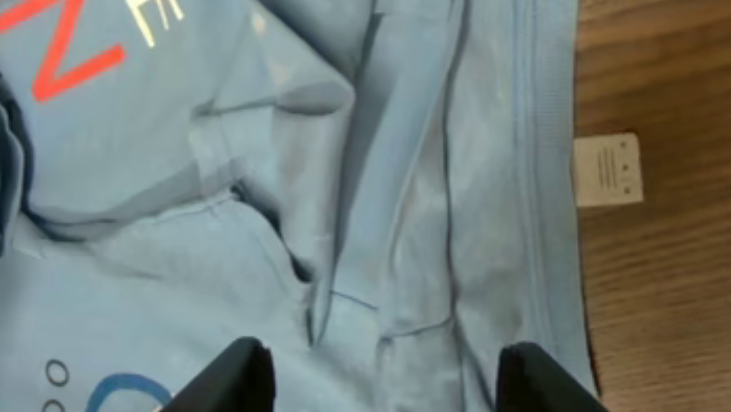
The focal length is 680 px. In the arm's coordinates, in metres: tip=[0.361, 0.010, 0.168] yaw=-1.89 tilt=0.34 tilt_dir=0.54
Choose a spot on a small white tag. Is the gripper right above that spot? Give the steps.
Small white tag: at (606, 162)
Spot straight below the gripper: (502, 125)
Error right in the picture ≈ 0.039 m
Error up in the picture ≈ -0.011 m
Picture right, in the arm's axes = (cos(yaw), sin(yaw)) = (cos(-1.89), sin(-1.89)) = (-0.314, -0.949)
Picture up, in the arm's axes = (-sin(yaw), cos(yaw)) = (0.949, -0.314)
Move = error right × picture right + error up × picture up = 0.039 × (-0.314, -0.949) + (-0.011) × (0.949, -0.314) = (-0.023, -0.034) m
Target = tip + move = (0.361, 0.010) + (-0.023, -0.034) = (0.338, -0.024) m
Length of the move = √((-0.023)² + (-0.034)²) = 0.041 m
Lined up (within 0.02 m)? 0.041 ≥ 0.02, so no
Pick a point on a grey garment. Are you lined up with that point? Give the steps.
Grey garment: at (223, 143)
Spot straight below the gripper: (502, 125)
Error right in the picture ≈ -0.112 m
Error up in the picture ≈ -0.012 m
Picture right, in the arm's axes = (cos(yaw), sin(yaw)) = (cos(-1.89), sin(-1.89)) = (-0.314, -0.949)
Picture up, in the arm's axes = (-sin(yaw), cos(yaw)) = (0.949, -0.314)
Move = error right × picture right + error up × picture up = -0.112 × (-0.314, -0.949) + (-0.012) × (0.949, -0.314) = (0.024, 0.110) m
Target = tip + move = (0.361, 0.010) + (0.024, 0.110) = (0.385, 0.120) m
Length of the move = √(0.024² + 0.110²) = 0.113 m
Lined up (within 0.02 m)? 0.113 ≥ 0.02, so no
